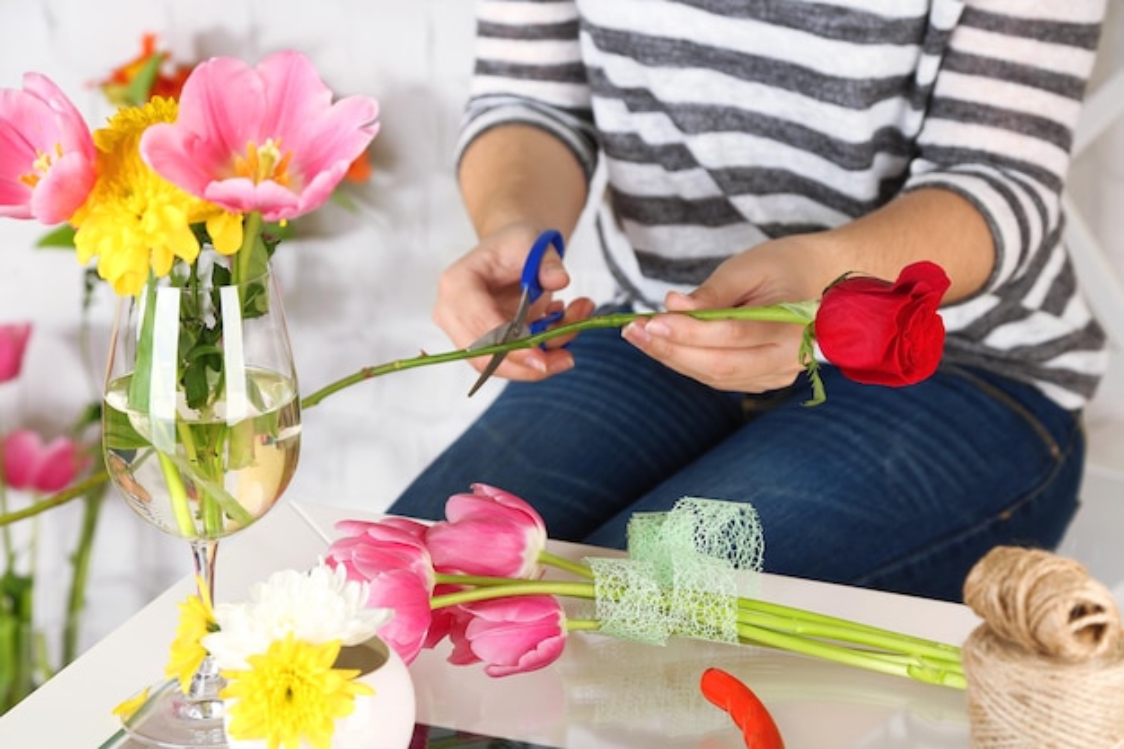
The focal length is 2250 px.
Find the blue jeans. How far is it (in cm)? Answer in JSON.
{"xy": [783, 466], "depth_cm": 142.3}
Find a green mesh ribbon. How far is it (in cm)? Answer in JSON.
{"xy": [681, 572], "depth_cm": 113.4}
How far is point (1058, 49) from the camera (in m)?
1.49
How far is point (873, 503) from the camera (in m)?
1.42
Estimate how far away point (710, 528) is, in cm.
113.9
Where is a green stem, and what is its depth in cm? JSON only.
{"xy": [760, 631], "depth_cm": 112.4}
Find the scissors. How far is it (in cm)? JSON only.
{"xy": [523, 308], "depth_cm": 134.5}
